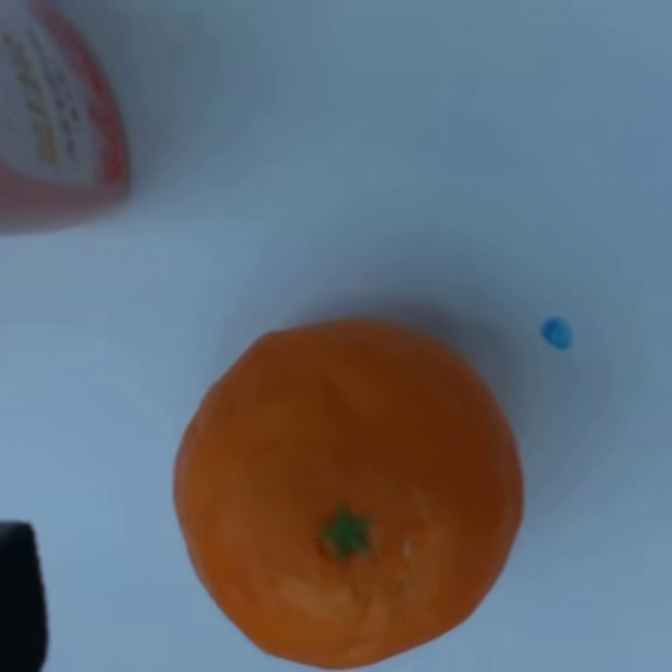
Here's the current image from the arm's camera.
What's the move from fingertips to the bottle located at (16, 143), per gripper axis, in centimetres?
6.4 centimeters to the left, 4.9 centimeters up and 5.5 centimeters forward

